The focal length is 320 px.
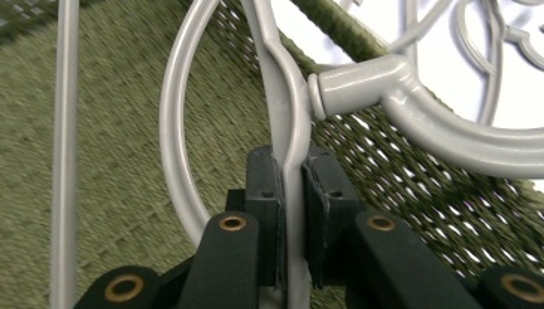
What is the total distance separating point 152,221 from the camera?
21.4 cm

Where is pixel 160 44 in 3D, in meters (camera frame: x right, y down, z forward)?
(-0.093, -0.091, 0.262)

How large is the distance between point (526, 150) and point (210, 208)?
18.3 cm

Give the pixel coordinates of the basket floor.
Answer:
(51, 199)

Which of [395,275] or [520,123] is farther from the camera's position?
[520,123]

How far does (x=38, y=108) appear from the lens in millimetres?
227

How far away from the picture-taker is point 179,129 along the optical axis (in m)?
0.09

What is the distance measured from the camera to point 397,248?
0.06m

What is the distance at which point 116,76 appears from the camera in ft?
0.81

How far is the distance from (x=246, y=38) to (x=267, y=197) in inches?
7.17

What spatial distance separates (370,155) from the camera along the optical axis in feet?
0.67

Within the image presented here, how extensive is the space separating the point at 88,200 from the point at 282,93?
176mm

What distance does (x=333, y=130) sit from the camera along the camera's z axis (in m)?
0.22

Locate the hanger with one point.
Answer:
(285, 102)

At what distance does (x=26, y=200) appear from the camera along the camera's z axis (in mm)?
205

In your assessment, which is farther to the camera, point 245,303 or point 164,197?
point 164,197

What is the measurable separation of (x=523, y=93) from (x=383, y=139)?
9.07 inches

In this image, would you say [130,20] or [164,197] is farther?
[130,20]

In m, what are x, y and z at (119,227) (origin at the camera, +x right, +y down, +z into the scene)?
(-0.101, 0.049, 0.209)
